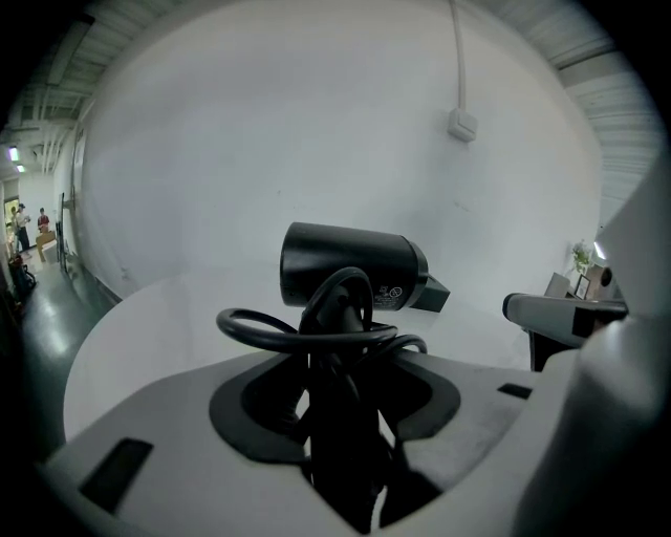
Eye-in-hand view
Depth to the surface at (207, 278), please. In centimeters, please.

39.8

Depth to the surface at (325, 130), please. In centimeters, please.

36.3

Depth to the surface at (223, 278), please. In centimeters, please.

40.6

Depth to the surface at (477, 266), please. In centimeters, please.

49.5

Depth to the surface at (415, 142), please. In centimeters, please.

36.3

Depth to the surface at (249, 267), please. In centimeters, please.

46.7

